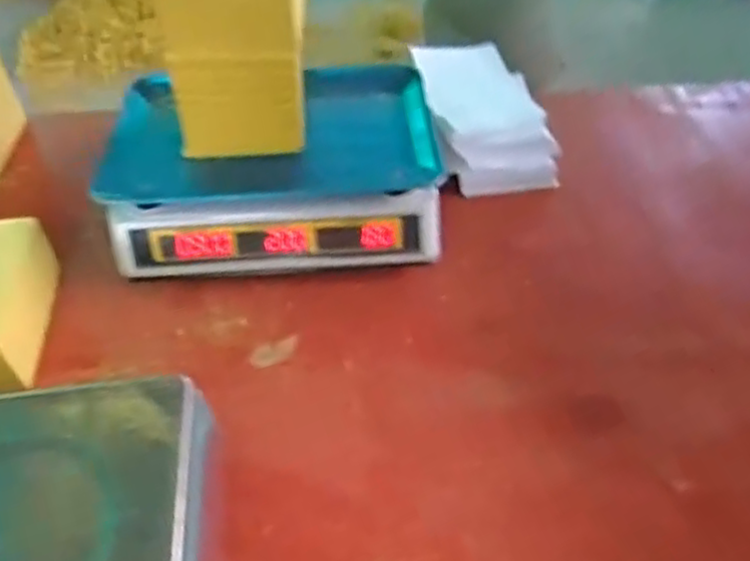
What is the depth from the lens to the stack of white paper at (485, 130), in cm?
84.3
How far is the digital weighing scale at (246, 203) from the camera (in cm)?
76.4
